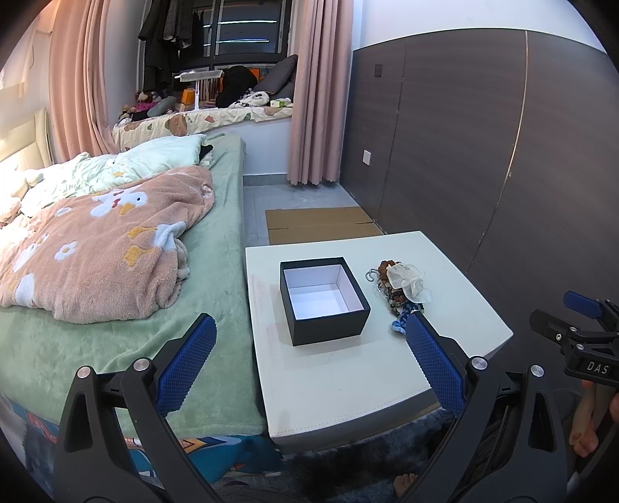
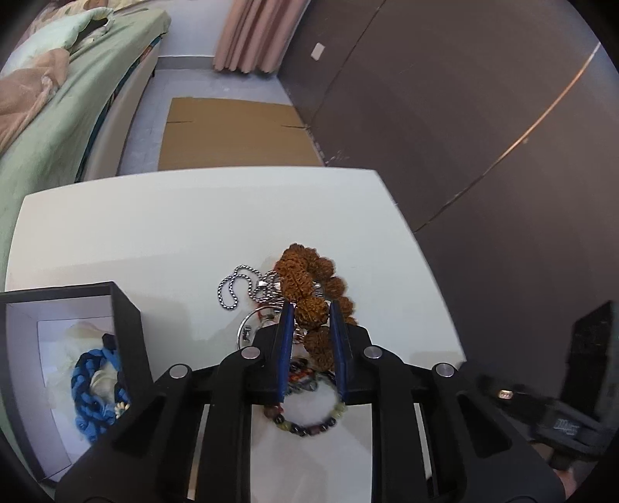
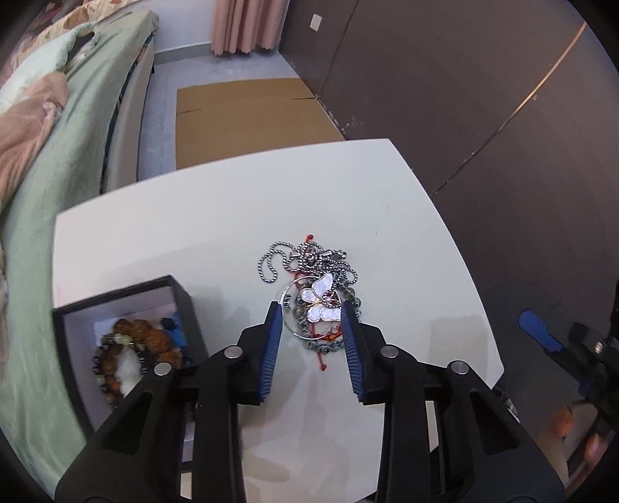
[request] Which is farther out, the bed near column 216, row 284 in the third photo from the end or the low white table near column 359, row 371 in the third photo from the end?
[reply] The bed
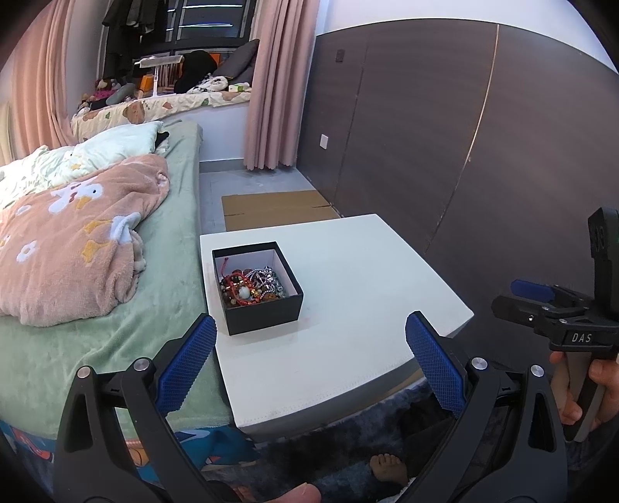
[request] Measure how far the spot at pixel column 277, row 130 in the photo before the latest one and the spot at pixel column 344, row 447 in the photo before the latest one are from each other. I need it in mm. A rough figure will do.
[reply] 1002 mm
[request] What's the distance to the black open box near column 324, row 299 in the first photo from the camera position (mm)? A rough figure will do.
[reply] 390 mm
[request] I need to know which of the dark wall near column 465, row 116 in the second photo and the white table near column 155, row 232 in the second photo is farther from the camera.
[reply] The dark wall
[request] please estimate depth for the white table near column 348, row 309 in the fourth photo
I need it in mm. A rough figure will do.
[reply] 374 mm
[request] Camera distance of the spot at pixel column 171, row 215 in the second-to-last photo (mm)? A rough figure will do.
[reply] 192 mm
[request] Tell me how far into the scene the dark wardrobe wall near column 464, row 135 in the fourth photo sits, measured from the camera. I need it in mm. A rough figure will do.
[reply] 636 mm
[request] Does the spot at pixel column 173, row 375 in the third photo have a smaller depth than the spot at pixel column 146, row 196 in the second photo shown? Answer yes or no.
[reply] Yes
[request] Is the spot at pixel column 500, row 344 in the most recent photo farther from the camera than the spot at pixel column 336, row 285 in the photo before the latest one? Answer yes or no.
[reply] Yes
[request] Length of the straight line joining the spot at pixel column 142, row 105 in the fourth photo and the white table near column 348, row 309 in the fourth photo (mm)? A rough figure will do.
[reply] 1912 mm
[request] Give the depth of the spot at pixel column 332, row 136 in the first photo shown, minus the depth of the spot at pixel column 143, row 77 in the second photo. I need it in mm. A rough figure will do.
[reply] 1086 mm
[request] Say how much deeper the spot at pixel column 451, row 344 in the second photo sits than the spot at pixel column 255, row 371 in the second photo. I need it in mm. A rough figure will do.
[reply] 146 mm
